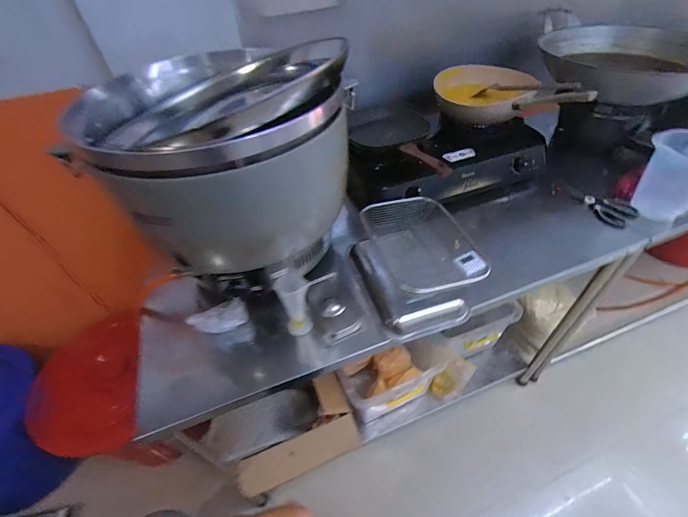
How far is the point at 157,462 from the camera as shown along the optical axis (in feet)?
3.650

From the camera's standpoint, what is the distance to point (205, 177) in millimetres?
467

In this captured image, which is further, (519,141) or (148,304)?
(519,141)

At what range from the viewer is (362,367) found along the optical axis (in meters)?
1.295

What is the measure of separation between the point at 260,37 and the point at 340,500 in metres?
1.503

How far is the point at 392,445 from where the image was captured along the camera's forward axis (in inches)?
50.21

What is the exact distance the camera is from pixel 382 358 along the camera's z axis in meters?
1.241

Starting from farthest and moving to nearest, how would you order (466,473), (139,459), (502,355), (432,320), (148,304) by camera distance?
(502,355) > (466,473) > (139,459) > (148,304) > (432,320)

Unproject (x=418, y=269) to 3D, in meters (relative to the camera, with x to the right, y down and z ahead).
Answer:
(0.176, 0.025, 0.782)

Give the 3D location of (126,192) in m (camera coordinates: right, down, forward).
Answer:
(-0.332, -0.100, 0.505)

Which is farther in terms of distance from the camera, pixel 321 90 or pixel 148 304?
pixel 148 304

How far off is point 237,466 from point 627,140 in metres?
1.546

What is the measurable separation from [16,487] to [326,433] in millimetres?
943

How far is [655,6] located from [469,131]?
767 mm

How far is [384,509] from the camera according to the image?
1.182 m

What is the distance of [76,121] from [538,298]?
1571 mm

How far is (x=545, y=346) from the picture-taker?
1.212 metres

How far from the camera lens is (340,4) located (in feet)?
3.004

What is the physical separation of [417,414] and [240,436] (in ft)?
2.210

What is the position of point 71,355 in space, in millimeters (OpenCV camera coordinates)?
(-818, 290, 995)

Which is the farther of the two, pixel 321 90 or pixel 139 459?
pixel 139 459

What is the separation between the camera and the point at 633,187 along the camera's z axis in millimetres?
906

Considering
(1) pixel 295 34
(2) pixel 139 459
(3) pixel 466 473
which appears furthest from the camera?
(3) pixel 466 473
